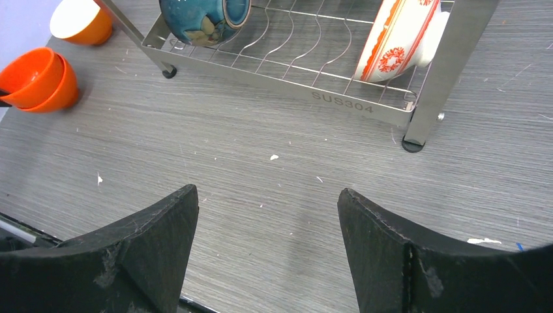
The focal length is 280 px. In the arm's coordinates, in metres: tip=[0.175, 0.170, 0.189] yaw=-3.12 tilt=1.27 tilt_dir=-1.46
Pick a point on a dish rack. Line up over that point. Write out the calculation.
Dish rack: at (283, 45)
Going straight down, the gripper lands at: (319, 234)
Offset right in the picture ≈ -0.033 m
Offset up in the picture ≈ 0.268 m
Picture right, in the arm's axes = (cos(yaw), sin(yaw)) = (cos(-3.12), sin(-3.12)) = (-1.000, -0.022)
Picture up, in the arm's axes = (-sin(yaw), cos(yaw)) = (0.022, -1.000)
Move = offset right · picture right + offset up · picture up = -0.033 · (-1.000, -0.022) + 0.268 · (0.022, -1.000) = (0.039, -0.267) m
Target = tip + move = (0.175, 0.170) + (0.039, -0.267) = (0.214, -0.097) m
Distance to move = √(0.039² + (-0.267)²) = 0.270 m
Already lined up (within 0.02 m)? 0.270 ≥ 0.02, so no
